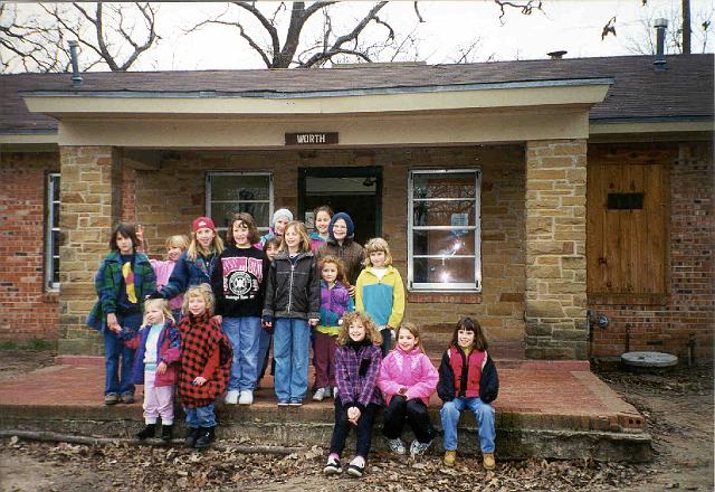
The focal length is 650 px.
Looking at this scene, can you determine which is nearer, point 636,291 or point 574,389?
point 574,389

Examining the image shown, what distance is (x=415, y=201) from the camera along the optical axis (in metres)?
9.15

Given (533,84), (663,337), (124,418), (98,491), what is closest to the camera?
(98,491)

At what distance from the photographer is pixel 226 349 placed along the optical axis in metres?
5.11

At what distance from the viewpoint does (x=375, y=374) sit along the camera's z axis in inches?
194

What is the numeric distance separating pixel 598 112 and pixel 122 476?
7038mm

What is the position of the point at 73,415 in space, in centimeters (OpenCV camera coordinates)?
(-237, 141, 541)

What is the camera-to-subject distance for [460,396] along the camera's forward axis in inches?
197

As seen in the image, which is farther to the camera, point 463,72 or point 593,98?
point 463,72

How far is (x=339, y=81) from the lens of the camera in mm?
9641

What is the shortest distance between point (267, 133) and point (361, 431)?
4.05 m

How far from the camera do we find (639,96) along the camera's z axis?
9.19 m

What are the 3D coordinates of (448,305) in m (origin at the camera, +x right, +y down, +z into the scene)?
(1.25, 0.82, 8.91)

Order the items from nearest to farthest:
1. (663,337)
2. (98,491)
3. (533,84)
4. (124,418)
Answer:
(98,491)
(124,418)
(533,84)
(663,337)

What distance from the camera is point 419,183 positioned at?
919cm

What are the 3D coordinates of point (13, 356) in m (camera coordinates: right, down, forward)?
(-4.91, 1.57, 9.30)

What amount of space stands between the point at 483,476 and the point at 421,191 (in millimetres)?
5028

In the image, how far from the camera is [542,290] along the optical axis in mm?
7168

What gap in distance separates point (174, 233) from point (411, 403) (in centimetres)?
562

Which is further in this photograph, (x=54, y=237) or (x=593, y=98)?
(x=54, y=237)

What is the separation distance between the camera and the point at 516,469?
4969 mm

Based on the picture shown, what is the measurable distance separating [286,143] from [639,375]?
5.28m

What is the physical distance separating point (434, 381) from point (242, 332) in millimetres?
1583
